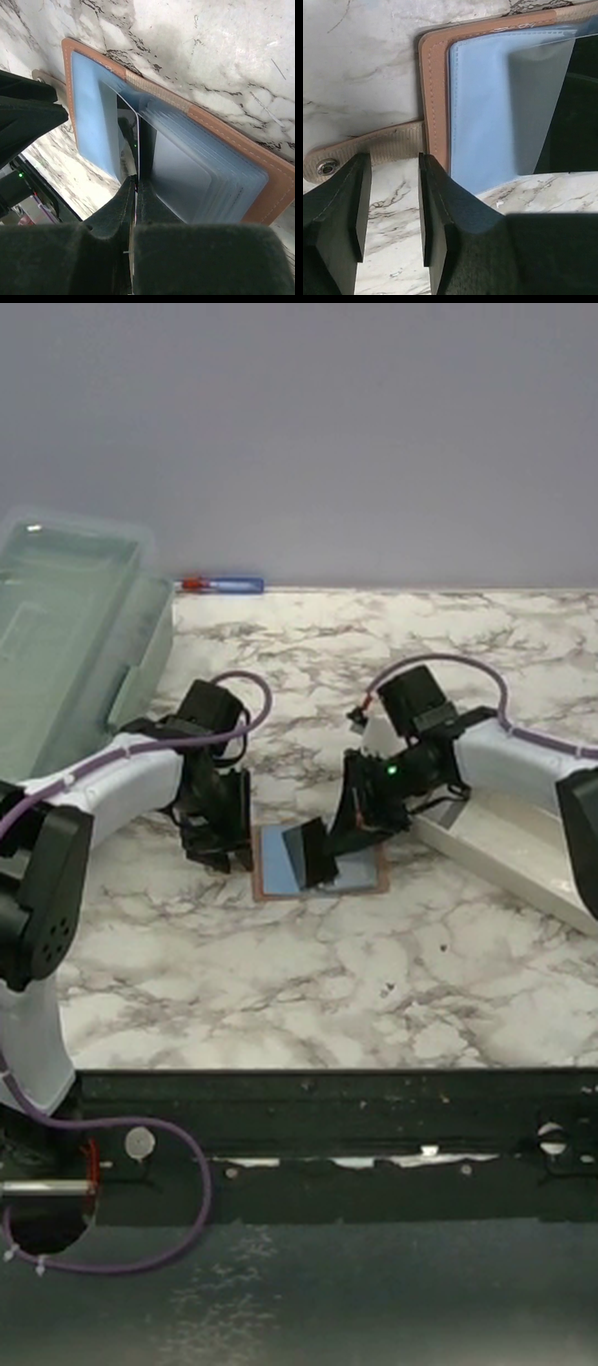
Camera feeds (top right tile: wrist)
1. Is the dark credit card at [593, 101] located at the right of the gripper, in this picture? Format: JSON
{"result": true}
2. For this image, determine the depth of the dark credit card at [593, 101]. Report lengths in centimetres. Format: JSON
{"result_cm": 14.7}
